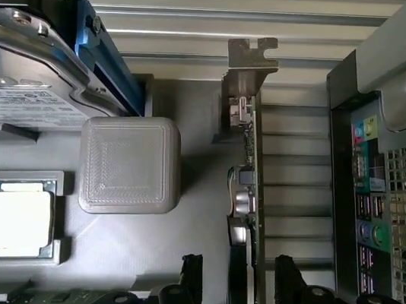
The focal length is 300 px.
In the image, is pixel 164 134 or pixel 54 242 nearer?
pixel 164 134

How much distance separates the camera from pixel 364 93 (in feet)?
0.605

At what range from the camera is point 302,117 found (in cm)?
23.8

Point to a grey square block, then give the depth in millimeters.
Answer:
(130,165), 86 millimeters

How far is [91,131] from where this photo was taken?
0.289 feet

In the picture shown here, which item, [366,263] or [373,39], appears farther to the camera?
[366,263]

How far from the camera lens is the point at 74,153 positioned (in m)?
0.228

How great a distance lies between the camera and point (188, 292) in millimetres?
94

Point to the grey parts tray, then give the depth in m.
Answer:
(193,134), 0.231 m

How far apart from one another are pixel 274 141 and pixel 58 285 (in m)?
0.192

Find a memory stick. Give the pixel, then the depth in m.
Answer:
[34,299], 0.201 m

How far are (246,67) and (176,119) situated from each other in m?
0.126

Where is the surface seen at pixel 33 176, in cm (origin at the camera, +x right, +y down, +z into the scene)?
(-12.1, 1.8, 21.6)

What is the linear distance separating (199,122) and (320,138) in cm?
9.8

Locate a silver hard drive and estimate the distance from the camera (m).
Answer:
(25, 79), 0.122 m

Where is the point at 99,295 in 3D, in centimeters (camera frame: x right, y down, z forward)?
(-7.1, 9.9, 20.8)

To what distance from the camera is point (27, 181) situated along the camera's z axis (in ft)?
0.705

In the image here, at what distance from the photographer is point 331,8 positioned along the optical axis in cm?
25.0

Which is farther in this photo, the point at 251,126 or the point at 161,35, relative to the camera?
the point at 161,35

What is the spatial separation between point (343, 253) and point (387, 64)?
0.131 meters

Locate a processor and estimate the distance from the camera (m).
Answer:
[20,220], 0.207 m

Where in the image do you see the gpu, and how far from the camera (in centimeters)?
[247, 194], 15.3 centimeters

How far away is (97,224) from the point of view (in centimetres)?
22.2
